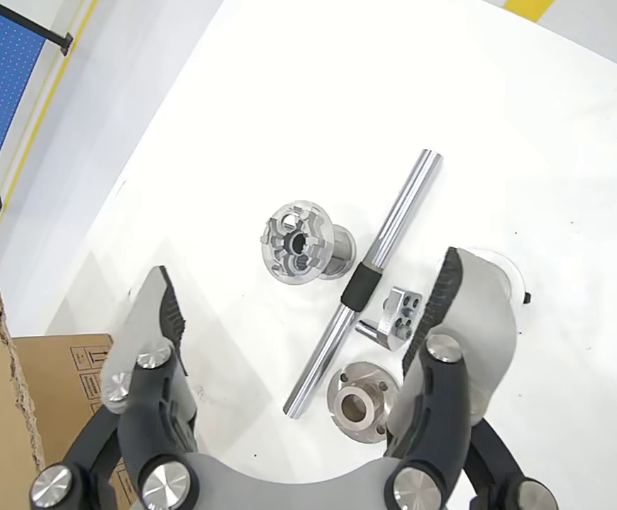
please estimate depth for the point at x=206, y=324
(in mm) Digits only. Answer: 340
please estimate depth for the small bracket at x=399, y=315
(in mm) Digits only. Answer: 222
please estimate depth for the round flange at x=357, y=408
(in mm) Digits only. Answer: 237
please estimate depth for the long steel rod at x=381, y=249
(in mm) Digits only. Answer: 241
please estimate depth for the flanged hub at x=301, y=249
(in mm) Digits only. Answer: 233
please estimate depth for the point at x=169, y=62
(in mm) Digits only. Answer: 1571
